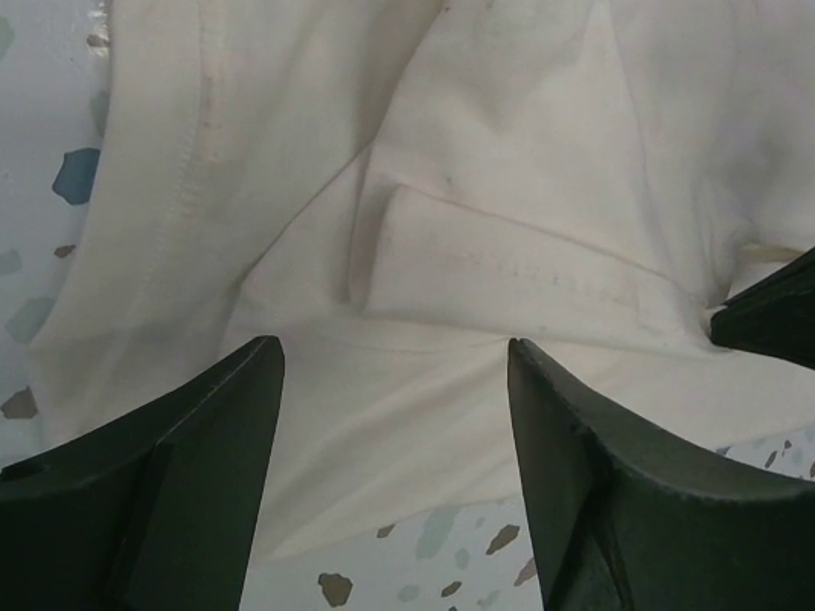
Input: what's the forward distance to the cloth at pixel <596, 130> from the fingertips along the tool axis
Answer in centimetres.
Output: 9.9 centimetres.
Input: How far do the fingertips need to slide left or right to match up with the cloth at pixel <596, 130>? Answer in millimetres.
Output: Right 72 millimetres.
